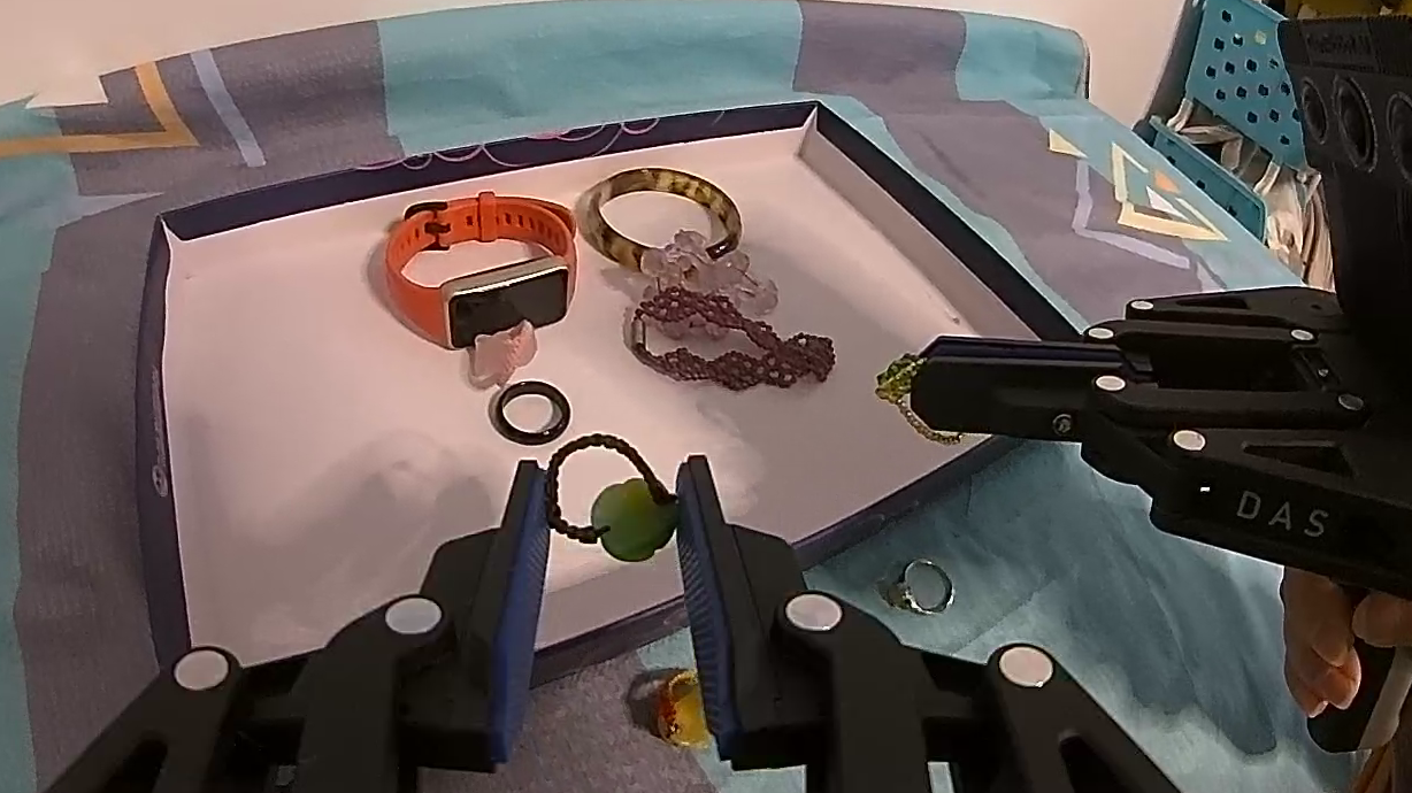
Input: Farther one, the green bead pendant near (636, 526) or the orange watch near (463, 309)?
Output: The orange watch is deeper.
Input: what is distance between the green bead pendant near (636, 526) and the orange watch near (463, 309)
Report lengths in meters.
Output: Somewhere around 0.112m.
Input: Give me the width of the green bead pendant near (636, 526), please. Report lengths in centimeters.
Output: Close to 1.5cm.
